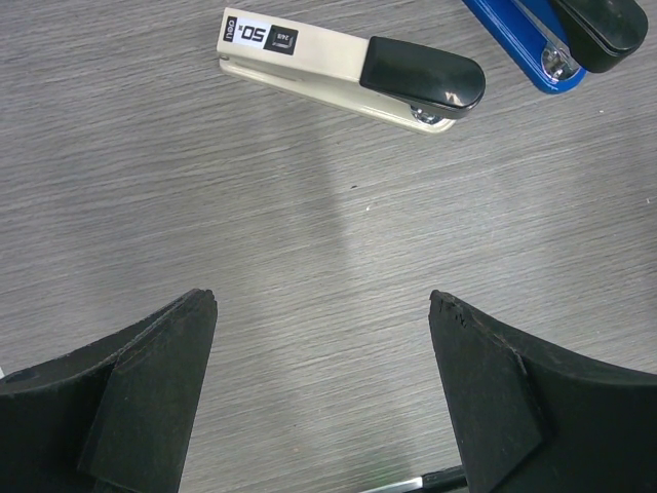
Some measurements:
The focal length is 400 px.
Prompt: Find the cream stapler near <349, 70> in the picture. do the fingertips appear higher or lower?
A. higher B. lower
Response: B.

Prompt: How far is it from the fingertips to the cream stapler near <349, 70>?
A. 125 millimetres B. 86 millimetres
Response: A.

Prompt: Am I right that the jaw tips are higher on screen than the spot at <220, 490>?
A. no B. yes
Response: B.

